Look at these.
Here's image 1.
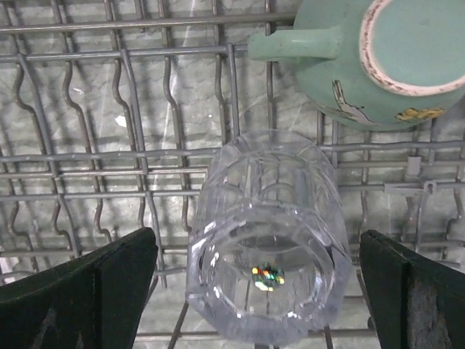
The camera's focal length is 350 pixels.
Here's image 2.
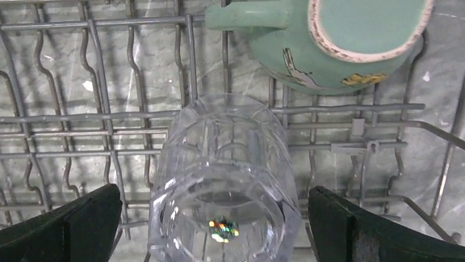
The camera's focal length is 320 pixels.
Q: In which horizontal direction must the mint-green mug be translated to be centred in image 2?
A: left
